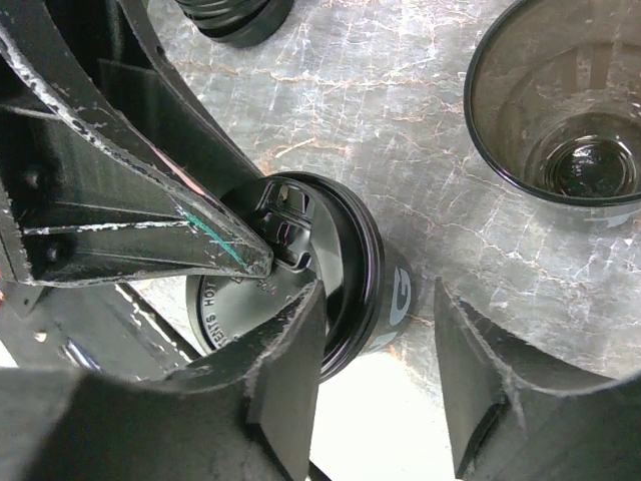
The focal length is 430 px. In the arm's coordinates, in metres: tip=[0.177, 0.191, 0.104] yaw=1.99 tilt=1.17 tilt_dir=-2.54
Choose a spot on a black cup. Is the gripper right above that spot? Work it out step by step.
Black cup: pixel (618, 84)
Spot straight below the gripper: (390, 293)
Error right in the image ≈ 0.091 m
Error up in the image ≈ 0.099 m
Image right, in the arm's axes = (cos(yaw), sin(yaw)) = (cos(1.99), sin(1.99)) = (-0.407, 0.913)
Image up, in the arm's axes = (-sin(yaw), cos(yaw)) = (-0.913, -0.407)
Move = error right × image right + error up × image up = 0.091 × (-0.407, 0.913) + 0.099 × (-0.913, -0.407) = (-0.127, 0.043) m
Target = tip + move = (0.177, 0.191) + (-0.127, 0.043) = (0.050, 0.234) m
Length of the move = √((-0.127)² + 0.043²) = 0.134 m
Lined up (within 0.02 m)? 0.134 ≥ 0.02, so no
